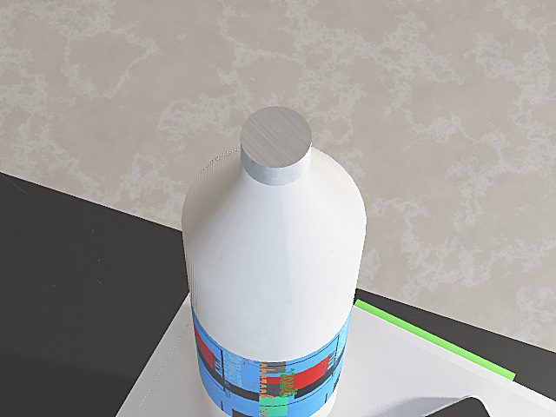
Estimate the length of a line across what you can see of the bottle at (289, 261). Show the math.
Real span ~ 8.2 cm
Edge pixels: (186, 261), (360, 261)
Apparent span = 360 - 186 = 174 px
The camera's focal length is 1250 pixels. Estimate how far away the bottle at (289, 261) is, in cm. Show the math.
Depth = focal length * real span / apparent span = 1250 * 8.2 / 174 = 58.9 cm
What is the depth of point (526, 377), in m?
1.163
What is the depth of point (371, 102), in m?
2.087
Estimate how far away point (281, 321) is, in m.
0.591
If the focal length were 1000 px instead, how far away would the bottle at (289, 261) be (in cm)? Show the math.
Depth = focal length * real span / apparent span = 1000 * 8.2 / 174 = 47.1 cm
